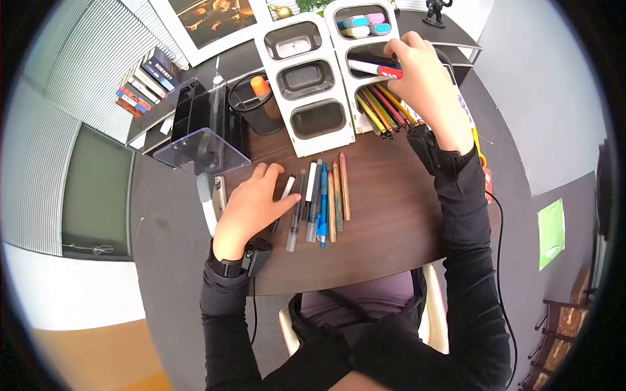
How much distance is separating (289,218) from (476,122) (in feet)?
4.85

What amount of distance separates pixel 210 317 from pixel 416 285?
0.54m

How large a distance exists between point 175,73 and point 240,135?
0.92 metres

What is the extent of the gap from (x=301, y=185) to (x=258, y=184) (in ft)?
0.29

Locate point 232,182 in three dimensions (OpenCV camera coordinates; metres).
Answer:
(-0.144, -0.016, 0.378)

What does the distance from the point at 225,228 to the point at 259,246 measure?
6.4 centimetres

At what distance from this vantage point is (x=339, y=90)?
0.895 ft

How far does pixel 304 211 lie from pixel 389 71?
25.2 centimetres

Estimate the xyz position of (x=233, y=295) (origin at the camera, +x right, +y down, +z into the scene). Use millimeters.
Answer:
(-110, 160, 260)

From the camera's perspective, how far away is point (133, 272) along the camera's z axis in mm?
1205

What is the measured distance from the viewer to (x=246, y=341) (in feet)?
0.87

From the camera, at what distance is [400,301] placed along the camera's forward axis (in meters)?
0.42

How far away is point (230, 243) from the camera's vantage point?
0.805 ft

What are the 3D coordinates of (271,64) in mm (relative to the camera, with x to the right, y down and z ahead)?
(-49, -180, 244)

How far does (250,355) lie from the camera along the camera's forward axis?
25.5 centimetres

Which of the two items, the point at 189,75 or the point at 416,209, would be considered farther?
the point at 189,75

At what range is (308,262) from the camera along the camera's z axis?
0.32 m

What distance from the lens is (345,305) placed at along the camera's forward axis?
411 mm

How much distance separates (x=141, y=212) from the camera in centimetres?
130.3
